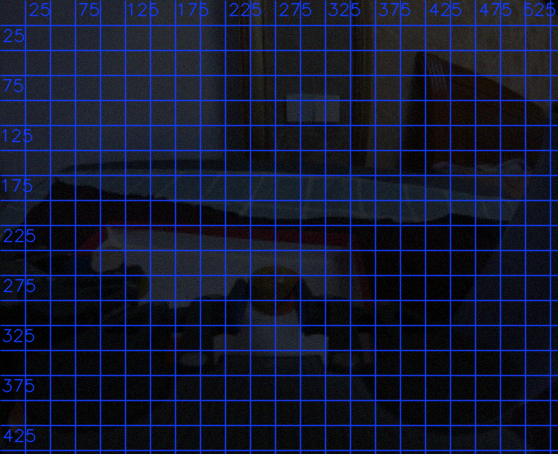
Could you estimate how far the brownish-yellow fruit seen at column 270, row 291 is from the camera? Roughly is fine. 5 inches
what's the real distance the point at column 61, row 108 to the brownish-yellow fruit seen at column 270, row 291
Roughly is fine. 44 inches
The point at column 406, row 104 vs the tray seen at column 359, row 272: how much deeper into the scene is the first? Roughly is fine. 23 inches
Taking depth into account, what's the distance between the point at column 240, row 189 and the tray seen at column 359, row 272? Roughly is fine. 11 inches
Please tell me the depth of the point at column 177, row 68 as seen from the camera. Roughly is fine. 28 inches
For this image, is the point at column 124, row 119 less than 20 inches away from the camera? No
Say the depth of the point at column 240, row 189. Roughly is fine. 18 inches
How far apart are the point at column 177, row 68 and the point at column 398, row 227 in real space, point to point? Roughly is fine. 32 inches
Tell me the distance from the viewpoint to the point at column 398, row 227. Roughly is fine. 13 inches
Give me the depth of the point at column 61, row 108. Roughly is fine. 28 inches
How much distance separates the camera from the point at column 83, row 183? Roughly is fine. 22 inches
